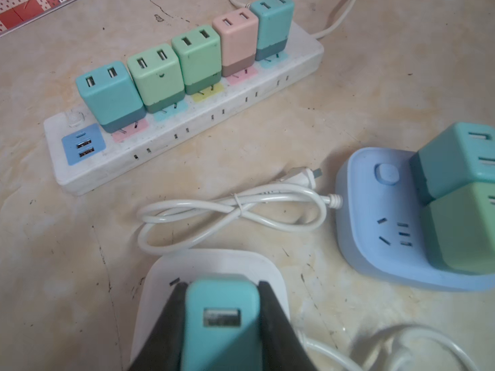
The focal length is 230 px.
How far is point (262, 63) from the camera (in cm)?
24.6
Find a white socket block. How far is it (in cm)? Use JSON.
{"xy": [208, 264], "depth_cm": 15.7}
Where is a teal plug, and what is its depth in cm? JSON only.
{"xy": [220, 320], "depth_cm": 7.4}
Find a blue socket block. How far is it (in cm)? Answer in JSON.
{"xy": [368, 219], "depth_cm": 16.8}
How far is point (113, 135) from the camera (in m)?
0.211
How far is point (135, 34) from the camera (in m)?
0.331
